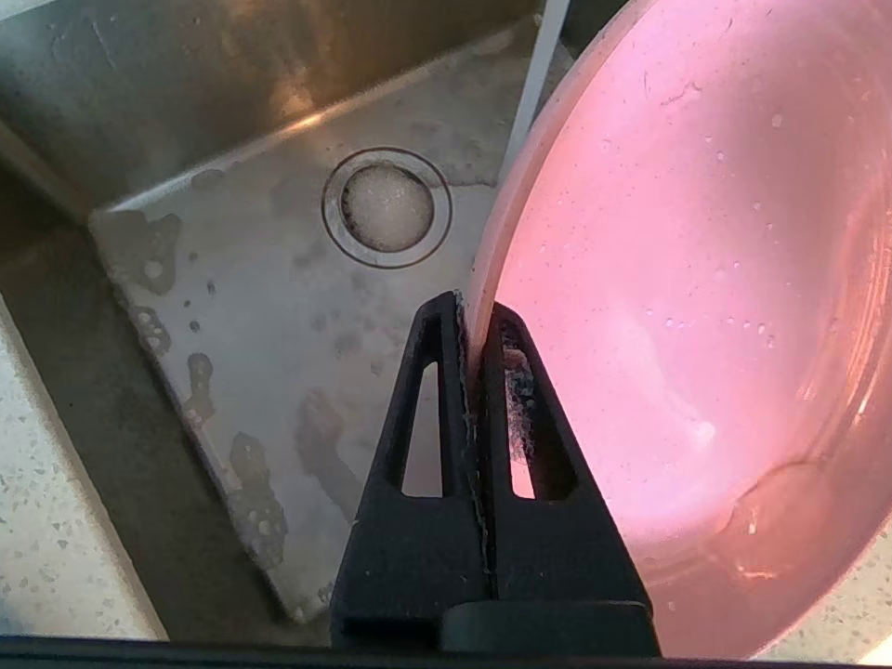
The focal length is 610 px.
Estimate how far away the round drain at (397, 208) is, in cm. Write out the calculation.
True size ≈ 11.7 cm
Opposite edges: (322, 208), (451, 208)
Size in pixels = 451 − 322 = 129 px
Distance from the camera = focal length × true size / size in pixels = 610 × 11.7 / 129 = 55.3 cm
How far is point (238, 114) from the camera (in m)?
0.51
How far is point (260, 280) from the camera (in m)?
0.52
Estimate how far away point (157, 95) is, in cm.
44.3
